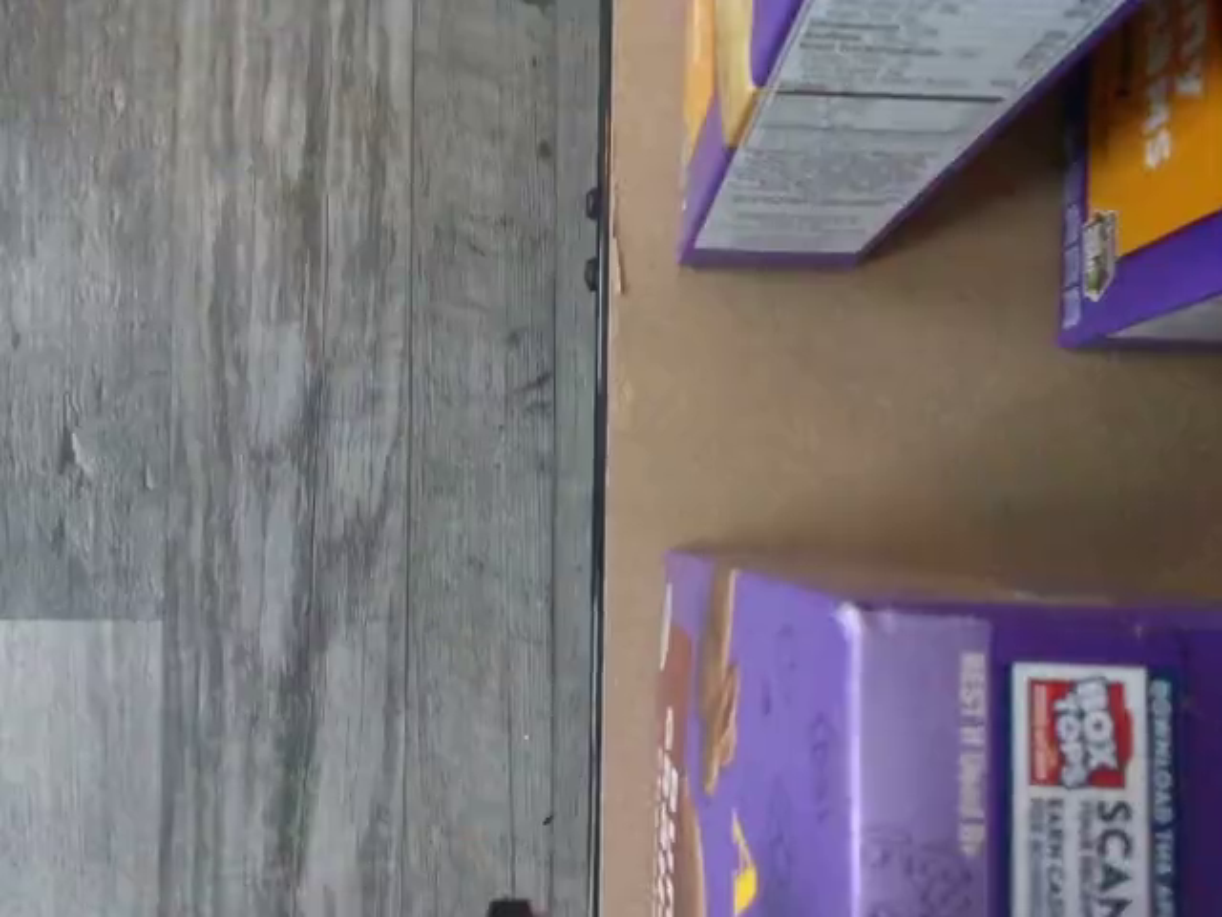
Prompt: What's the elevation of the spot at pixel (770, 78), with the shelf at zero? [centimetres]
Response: Its height is 13.3 centimeters.

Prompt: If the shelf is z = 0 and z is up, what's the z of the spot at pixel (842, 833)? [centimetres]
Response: Its height is 19.7 centimeters.

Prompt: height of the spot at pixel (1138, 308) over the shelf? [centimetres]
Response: Its height is 4.4 centimeters.

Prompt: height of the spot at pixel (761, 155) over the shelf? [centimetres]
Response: It's 9.6 centimeters up.

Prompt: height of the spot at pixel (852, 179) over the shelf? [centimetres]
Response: It's 8.2 centimeters up.

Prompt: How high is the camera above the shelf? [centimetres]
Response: The camera is at 30.9 centimeters.

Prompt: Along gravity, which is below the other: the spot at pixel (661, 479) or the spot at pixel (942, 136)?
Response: It's the spot at pixel (661, 479).

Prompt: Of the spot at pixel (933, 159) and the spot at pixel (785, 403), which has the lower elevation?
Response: The spot at pixel (785, 403) is lower.

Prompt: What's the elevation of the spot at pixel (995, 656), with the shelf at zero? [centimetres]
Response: Its height is 20.2 centimeters.

